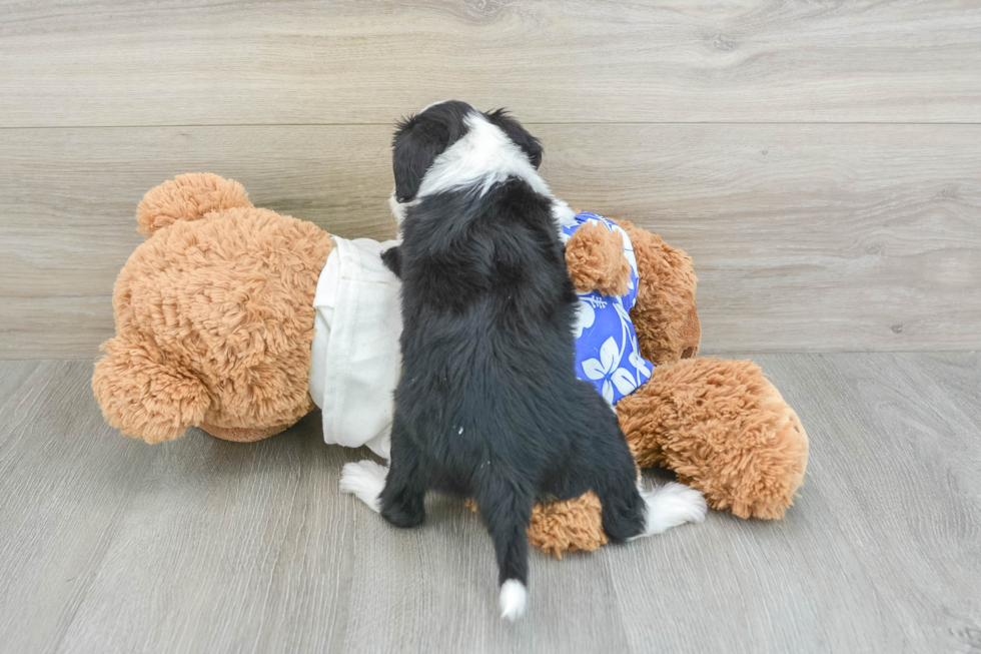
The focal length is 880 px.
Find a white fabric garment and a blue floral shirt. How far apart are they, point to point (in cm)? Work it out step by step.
White fabric garment: pixel (356, 345), depth ≈ 58.3 cm
Blue floral shirt: pixel (608, 331), depth ≈ 58.5 cm
Difference across the image ≈ 16.7 cm
Depth difference = 58.5 - 58.3 = 0.2 cm
Total distance = sqrt(difference across the image^2 + depth difference^2) = sqrt(16.7^2 + 0.2^2) = 16.7 cm
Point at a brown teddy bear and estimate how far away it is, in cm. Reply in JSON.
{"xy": [337, 349], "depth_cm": 58.0}
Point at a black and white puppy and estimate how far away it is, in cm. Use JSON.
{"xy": [494, 349], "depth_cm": 51.6}
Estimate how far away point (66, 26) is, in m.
0.63
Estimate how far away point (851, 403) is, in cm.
70.5
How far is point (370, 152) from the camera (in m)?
0.67
